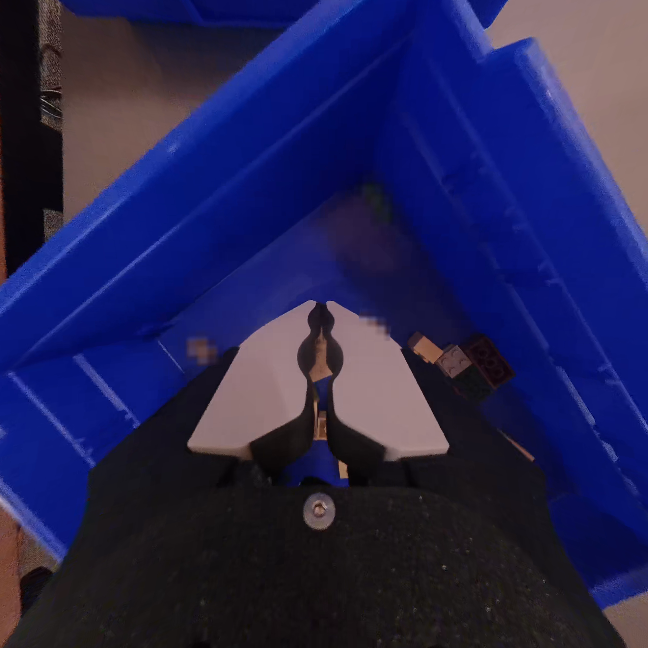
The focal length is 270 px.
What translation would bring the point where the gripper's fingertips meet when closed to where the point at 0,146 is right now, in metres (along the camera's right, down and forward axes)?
(-0.172, -0.086, 0.002)

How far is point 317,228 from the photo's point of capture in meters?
0.170

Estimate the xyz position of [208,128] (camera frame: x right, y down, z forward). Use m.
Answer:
(-0.031, -0.053, 0.073)

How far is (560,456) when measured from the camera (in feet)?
0.610

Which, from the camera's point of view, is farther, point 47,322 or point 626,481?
point 626,481

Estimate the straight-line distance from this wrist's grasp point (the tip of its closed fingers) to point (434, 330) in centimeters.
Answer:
8.2

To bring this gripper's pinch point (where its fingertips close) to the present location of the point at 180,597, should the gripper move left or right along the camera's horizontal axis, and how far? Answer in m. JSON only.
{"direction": "left", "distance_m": 0.019}

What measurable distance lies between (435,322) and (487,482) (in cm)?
12.9

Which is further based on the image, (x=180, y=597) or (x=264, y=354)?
(x=264, y=354)

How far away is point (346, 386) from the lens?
8.0 cm

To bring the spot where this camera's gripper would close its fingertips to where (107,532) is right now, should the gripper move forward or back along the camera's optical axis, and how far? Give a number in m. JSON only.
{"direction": "back", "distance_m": 0.095}

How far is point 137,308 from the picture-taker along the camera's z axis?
5.48 inches

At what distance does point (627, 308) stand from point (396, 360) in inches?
2.74

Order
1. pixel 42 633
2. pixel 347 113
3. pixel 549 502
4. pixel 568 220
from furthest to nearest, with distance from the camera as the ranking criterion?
pixel 549 502 > pixel 347 113 > pixel 568 220 > pixel 42 633

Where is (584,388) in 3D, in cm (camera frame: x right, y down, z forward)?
(11.6, 2.9, 12.2)

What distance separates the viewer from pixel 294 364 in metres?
0.088

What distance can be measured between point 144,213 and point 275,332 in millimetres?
57

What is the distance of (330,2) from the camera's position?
0.220ft

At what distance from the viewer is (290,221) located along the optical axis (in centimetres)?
16.2

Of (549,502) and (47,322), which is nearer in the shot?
(47,322)

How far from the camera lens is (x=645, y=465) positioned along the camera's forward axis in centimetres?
11.7

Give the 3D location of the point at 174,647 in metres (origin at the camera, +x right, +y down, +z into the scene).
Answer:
(-0.019, 0.042, 0.036)

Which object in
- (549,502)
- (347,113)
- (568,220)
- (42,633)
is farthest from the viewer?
(549,502)

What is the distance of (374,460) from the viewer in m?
0.067

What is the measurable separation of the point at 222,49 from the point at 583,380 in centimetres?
25.5

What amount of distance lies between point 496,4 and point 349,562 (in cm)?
19.9

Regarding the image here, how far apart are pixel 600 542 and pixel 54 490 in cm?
28.7
